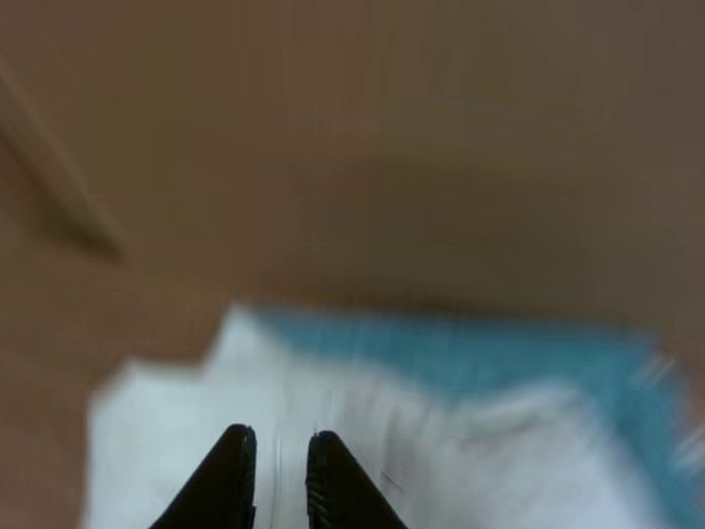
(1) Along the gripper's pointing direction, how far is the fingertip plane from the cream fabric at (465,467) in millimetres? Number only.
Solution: 99
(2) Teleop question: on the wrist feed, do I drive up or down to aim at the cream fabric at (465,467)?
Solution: down
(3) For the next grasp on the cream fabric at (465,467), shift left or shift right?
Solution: right
